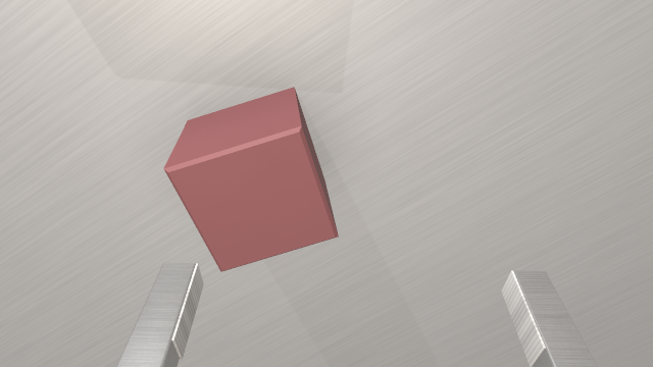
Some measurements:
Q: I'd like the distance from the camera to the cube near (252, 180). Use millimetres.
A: I'd estimate 161 mm.
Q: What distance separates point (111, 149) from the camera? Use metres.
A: Roughly 0.204 m.
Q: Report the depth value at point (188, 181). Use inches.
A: Its depth is about 6.2 in.
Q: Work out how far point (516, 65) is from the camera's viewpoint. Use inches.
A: It's 8.2 in away.
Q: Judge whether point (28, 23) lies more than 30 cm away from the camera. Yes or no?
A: No.
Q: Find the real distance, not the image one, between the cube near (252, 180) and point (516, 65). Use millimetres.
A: Around 147 mm, point to point.
